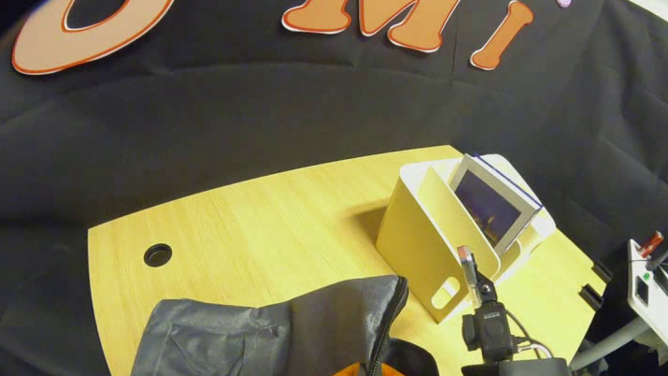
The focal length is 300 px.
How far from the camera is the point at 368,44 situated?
1.794 feet

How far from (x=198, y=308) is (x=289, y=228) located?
0.863 ft

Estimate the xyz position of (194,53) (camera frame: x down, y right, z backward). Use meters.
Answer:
(-0.256, -0.223, -0.399)

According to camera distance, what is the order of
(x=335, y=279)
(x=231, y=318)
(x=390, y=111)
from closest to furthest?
(x=231, y=318), (x=335, y=279), (x=390, y=111)

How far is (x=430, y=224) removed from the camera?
44.7 cm

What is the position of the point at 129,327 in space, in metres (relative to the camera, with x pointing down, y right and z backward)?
(0.228, -0.347, -0.354)

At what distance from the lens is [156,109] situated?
1.439ft

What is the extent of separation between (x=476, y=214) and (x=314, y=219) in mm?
332

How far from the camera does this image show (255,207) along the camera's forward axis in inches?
25.05

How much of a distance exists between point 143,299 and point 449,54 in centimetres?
88.6

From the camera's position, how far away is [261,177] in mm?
720

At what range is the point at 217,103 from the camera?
0.502 m

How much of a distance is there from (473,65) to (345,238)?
0.649m

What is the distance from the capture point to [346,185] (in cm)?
75.6

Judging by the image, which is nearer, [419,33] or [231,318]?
[231,318]

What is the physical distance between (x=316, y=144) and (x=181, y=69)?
39.3cm

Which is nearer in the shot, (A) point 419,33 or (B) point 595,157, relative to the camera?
(A) point 419,33

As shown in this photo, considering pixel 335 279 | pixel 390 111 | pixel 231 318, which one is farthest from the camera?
pixel 390 111

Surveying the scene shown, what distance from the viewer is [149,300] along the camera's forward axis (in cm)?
40.6

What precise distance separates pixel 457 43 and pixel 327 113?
0.385 m

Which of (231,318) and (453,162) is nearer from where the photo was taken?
(231,318)

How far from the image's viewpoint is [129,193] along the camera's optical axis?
0.523 meters

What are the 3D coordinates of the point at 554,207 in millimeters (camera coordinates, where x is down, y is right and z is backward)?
(42, 967, -1066)
